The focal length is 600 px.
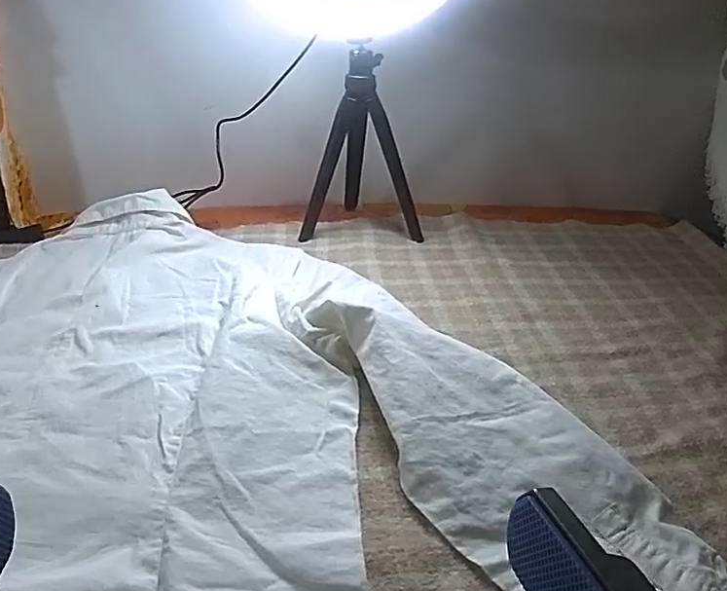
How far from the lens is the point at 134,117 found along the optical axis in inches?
25.95

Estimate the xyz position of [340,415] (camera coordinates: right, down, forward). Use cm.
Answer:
(-1.4, 7.5, 37.1)

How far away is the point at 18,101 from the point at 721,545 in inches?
32.34

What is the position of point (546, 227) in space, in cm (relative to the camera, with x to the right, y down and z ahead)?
(22.0, -8.0, 68.8)

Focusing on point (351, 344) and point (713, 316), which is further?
point (713, 316)

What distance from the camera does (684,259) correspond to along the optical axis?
618mm

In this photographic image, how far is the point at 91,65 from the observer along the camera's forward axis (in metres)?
0.622

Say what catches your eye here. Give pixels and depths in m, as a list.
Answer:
- bed [687, 373]: 0.426 m

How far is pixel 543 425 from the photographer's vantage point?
0.349m

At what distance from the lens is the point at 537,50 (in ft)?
2.178

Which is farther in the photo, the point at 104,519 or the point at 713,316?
the point at 713,316

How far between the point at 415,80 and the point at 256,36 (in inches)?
7.48

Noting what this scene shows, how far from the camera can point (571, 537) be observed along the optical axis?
0.090 meters

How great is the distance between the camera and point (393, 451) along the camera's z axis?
13.75 inches

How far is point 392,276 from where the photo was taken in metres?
0.567

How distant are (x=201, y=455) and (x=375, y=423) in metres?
0.111

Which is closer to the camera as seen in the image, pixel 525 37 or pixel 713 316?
pixel 713 316

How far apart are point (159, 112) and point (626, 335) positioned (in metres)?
0.558
